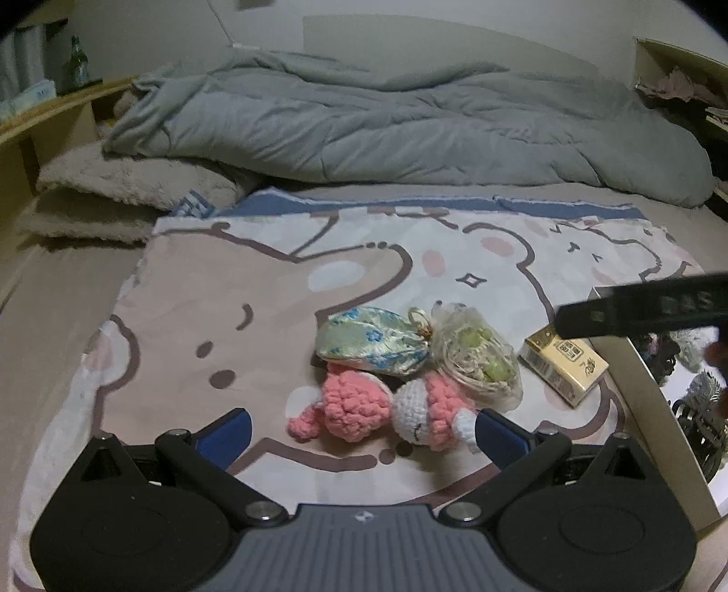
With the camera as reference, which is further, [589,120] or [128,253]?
[589,120]

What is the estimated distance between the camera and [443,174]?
1.990 ft

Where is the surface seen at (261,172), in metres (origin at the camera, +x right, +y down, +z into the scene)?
(-0.190, -0.295, 0.561)

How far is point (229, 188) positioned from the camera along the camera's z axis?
539 mm

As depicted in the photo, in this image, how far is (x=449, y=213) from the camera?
46.2 cm

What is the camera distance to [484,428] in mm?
129

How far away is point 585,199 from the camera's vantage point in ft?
1.95

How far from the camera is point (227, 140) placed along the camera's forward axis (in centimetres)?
47.4

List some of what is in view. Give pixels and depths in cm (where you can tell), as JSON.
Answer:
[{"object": "floral satin pouch", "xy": [369, 342], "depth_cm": 25.4}, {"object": "bear-print blanket", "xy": [273, 292], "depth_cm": 36.3}, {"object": "folded beige blanket", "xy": [123, 191], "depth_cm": 41.8}, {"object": "small yellow box", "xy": [564, 364], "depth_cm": 25.4}, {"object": "bottle", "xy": [78, 64]}, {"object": "pink crochet toy", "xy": [387, 405], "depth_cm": 22.5}]

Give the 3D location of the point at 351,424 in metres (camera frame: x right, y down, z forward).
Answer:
(-0.007, 0.061, 0.215)

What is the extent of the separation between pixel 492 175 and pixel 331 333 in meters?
0.56

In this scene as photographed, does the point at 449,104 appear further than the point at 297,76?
Yes

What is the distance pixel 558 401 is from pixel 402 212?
1.068ft

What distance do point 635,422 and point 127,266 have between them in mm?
675

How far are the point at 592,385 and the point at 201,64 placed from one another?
969 mm

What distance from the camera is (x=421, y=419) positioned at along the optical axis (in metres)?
0.21

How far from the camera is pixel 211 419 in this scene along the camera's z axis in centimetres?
24.9

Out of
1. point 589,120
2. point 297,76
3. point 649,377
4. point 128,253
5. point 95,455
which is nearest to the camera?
point 95,455
